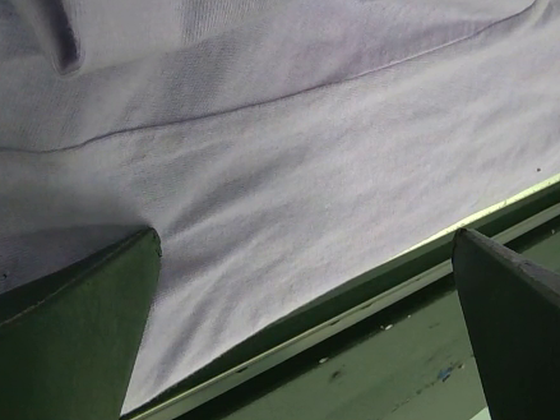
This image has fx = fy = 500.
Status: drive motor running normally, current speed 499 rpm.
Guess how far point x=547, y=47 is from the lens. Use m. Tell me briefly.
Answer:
Around 0.218 metres.
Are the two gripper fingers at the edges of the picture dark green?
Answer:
Yes, they are dark green.
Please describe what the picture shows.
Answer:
The picture shows a pale, wrinkled piece of fabric lying beside a worn green surface, with two dark green gripper fingers at the edges.
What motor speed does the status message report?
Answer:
The reported motor speed is 499 rpm.
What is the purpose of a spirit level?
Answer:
A spirit level is used to check whether a surface is horizontal or vertical.
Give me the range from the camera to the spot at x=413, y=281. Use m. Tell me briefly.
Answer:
Somewhere near 0.246 metres.
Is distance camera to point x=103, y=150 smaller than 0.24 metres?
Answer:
yes
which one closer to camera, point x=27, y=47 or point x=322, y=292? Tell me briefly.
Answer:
Point x=27, y=47 is nearer.
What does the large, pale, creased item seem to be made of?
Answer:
It seems to be made of soft fabric.
